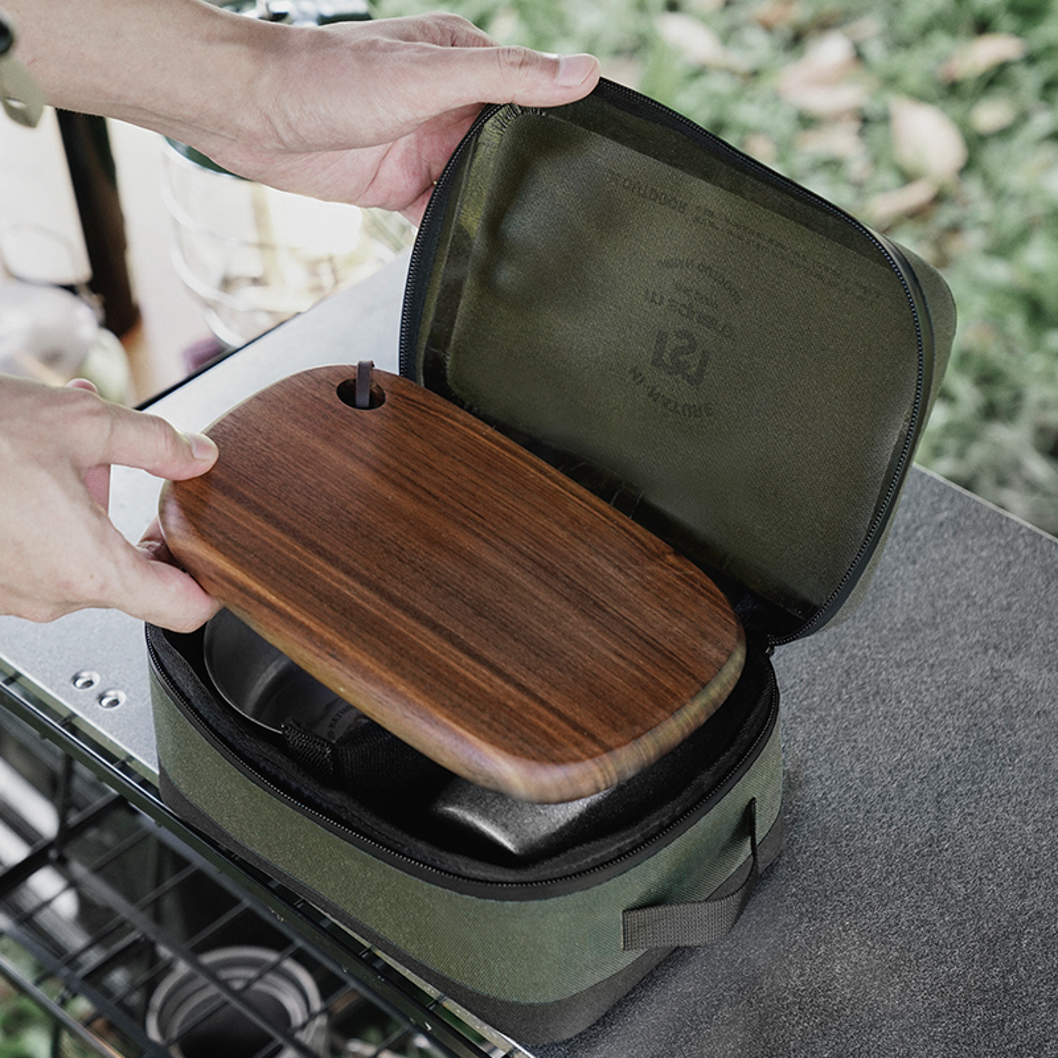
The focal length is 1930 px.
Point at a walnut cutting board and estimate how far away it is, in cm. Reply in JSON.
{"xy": [454, 585], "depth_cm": 70.5}
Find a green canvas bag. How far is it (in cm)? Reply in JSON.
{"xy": [683, 439], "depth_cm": 78.1}
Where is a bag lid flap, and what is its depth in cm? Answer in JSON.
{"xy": [680, 340], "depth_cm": 76.9}
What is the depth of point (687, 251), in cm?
75.6
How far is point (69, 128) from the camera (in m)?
1.013
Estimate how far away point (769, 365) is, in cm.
74.8
